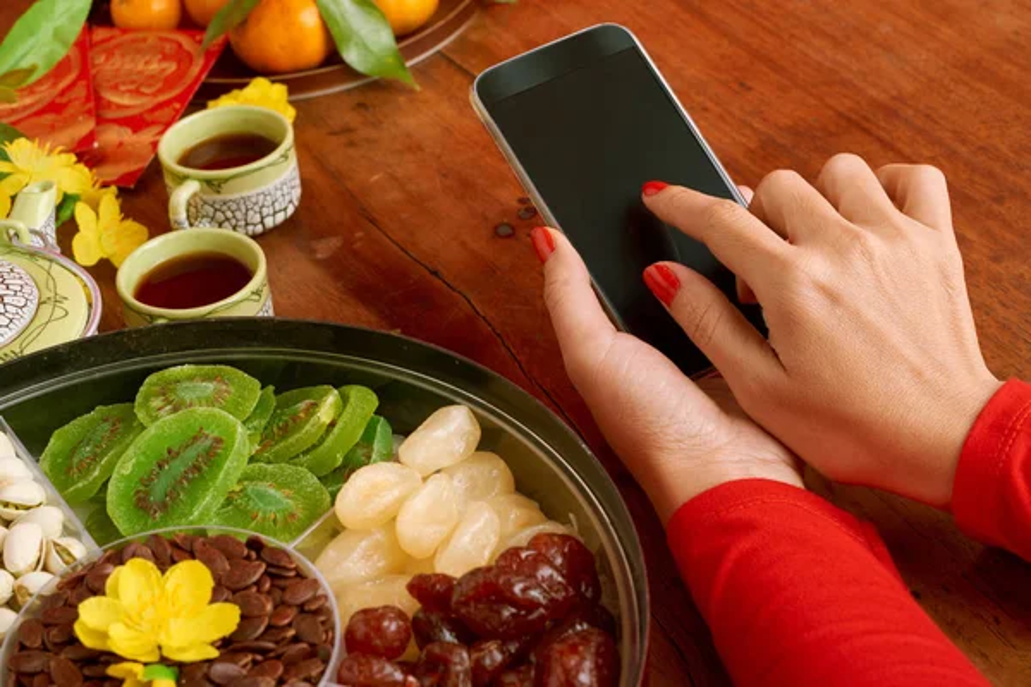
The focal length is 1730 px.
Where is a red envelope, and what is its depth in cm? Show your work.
Location: (141, 93)
Edges: (102, 181), (170, 31)
Span in the image = √((170 - 102)² + (181 - 31)²) = 165 px
Actual span ≈ 8.0 cm
Depth = focal length × actual span / span in the image = 1730 × 8.0 / 165 = 83.9 cm
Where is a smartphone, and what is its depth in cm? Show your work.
Location: (605, 165)
Edges: (547, 45), (708, 368)
Span in the image = √((708 - 547)² + (368 - 45)²) = 361 px
Actual span ≈ 14.6 cm
Depth = focal length × actual span / span in the image = 1730 × 14.6 / 361 = 70.0 cm
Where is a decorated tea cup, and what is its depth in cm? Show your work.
Location: (231, 184)
Edges: (162, 167), (299, 176)
Span in the image = √((299 - 162)² + (176 - 167)²) = 137 px
Actual span ≈ 6.0 cm
Depth = focal length × actual span / span in the image = 1730 × 6.0 / 137 = 75.8 cm
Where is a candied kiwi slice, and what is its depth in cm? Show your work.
Location: (177, 471)
Edges: (112, 521), (243, 425)
Span in the image = √((243 - 112)² + (521 - 425)²) = 162 px
Actual span ≈ 5.8 cm
Depth = focal length × actual span / span in the image = 1730 × 5.8 / 162 = 61.9 cm
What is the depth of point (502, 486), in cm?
60.2
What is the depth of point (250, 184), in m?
0.746
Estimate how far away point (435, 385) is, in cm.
61.3
